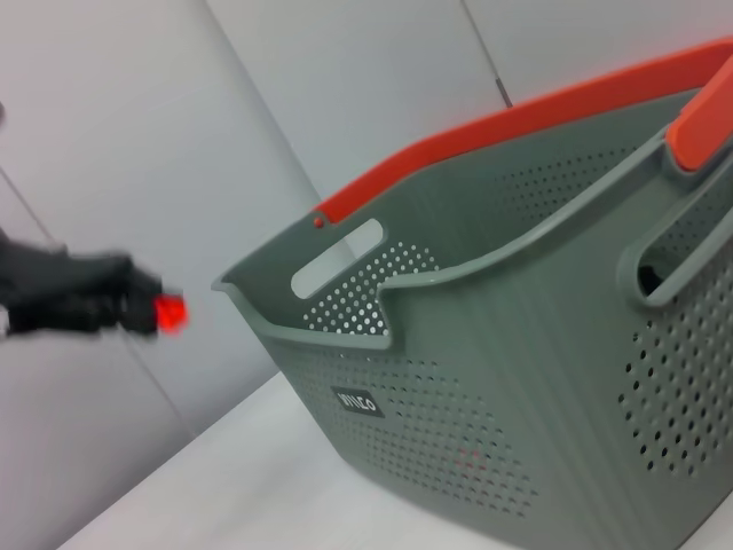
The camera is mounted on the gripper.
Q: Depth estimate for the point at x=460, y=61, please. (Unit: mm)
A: ~558 millimetres
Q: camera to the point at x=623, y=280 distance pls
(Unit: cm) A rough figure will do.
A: ~30 centimetres
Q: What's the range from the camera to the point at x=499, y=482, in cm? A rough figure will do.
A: ~37 centimetres
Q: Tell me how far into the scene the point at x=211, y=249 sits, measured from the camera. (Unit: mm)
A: ~854 millimetres
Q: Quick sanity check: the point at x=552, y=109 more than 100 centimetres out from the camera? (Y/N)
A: N
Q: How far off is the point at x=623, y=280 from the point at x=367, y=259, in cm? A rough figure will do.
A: ~33 centimetres
